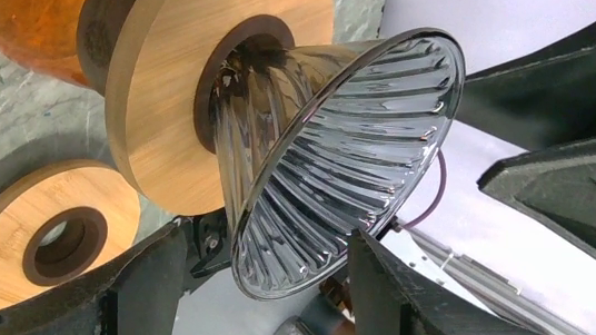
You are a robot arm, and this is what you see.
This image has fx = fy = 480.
The horizontal offset in the image from the tool tip to the wooden collar at column 181, row 55 is 2.8 cm left.
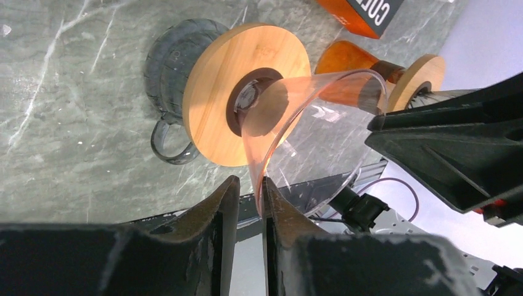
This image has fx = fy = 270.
The horizontal offset in the image from the tool tip to the dark mug at column 163, row 65 is 8.1 cm left.
